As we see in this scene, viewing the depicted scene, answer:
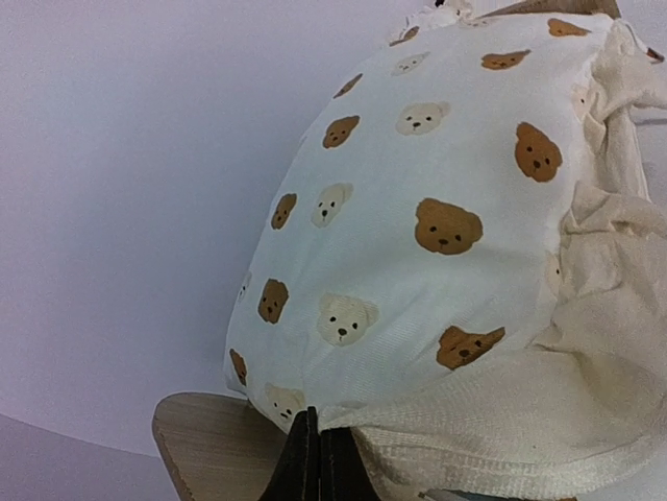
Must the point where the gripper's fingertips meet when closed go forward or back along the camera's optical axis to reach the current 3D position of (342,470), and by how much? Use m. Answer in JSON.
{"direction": "back", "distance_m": 0.028}

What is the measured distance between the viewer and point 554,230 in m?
0.182

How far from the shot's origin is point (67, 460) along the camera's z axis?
0.377 meters

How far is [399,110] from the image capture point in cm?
24.5

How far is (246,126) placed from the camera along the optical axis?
0.528 metres

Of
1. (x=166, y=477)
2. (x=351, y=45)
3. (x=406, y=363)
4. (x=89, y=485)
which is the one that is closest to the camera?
(x=406, y=363)

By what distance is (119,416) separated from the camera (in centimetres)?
47.3

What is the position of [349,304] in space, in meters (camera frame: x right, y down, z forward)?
(0.016, 0.037, 0.217)

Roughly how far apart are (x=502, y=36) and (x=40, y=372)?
2.293 ft

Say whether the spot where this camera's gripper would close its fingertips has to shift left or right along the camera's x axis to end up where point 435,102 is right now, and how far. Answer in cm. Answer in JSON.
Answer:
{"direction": "right", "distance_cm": 7.9}

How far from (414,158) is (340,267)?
8.6cm

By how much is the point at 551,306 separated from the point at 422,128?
140 mm

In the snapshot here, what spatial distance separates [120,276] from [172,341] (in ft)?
0.438

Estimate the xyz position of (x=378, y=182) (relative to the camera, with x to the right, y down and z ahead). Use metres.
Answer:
(0.036, -0.041, 0.230)

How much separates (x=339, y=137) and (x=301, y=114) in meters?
0.328

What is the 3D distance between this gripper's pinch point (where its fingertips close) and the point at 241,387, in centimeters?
23.6

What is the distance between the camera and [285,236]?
0.947 ft

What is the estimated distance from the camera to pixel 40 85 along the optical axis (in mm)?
345

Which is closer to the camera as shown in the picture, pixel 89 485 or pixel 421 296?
pixel 421 296

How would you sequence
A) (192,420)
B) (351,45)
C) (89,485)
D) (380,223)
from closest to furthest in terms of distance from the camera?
(380,223) < (192,420) < (89,485) < (351,45)

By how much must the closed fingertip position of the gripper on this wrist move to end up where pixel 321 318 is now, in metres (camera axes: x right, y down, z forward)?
(-0.001, -0.005, 0.134)

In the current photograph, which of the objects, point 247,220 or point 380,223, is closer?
point 380,223

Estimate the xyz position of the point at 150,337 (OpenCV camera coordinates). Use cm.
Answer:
(-26.7, 14.4, 49.2)

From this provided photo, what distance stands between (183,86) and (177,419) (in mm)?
439

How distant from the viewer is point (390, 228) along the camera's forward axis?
0.213m

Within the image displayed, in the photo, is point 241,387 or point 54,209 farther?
point 54,209

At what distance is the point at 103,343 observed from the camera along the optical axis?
0.451 meters
